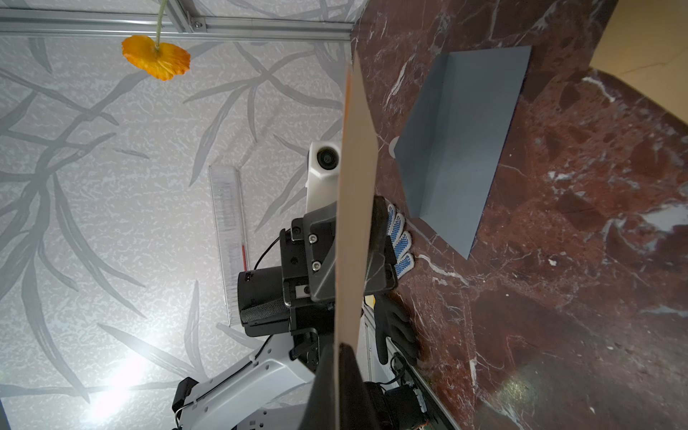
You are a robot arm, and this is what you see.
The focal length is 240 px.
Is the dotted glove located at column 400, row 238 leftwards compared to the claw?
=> nope
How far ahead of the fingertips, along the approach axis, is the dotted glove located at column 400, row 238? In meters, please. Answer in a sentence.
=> To be level with the dotted glove located at column 400, row 238, the gripper must still advance 0.348 m.
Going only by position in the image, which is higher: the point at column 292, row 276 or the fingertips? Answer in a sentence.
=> The point at column 292, row 276 is higher in the image.
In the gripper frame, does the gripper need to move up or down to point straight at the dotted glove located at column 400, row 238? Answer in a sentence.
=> For pointing at the dotted glove located at column 400, row 238, the required vertical shift in the tool frame is down.
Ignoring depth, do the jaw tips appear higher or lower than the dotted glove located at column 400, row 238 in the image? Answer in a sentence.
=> In the image, the jaw tips appear lower than the dotted glove located at column 400, row 238.
